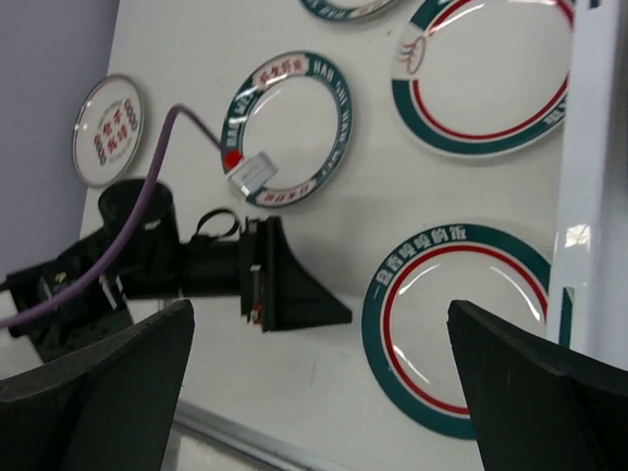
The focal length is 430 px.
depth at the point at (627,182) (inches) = 13.1
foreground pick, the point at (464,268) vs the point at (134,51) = point at (464,268)
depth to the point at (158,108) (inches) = 27.6
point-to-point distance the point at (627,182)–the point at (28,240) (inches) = 33.6
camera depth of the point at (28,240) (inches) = 29.4
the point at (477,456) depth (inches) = 15.1
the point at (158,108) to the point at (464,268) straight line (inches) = 21.5
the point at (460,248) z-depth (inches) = 16.1
